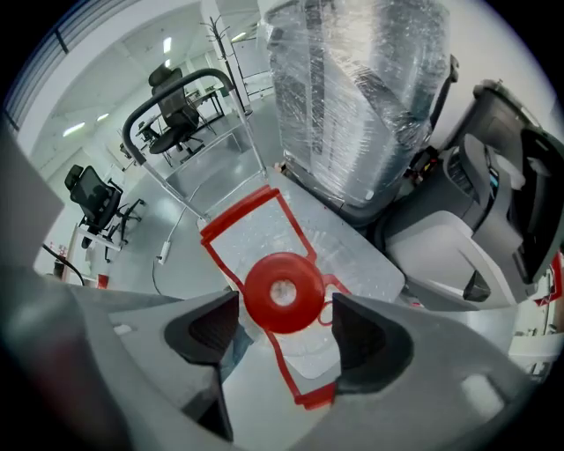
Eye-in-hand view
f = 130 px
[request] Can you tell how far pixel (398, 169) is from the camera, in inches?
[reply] 17 in
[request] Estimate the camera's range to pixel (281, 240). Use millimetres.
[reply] 651 mm
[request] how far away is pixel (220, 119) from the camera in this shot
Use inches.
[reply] 81 in
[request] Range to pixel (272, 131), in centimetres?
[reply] 146 cm
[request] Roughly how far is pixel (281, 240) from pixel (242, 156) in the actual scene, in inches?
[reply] 44 in
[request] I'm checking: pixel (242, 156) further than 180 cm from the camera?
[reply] no
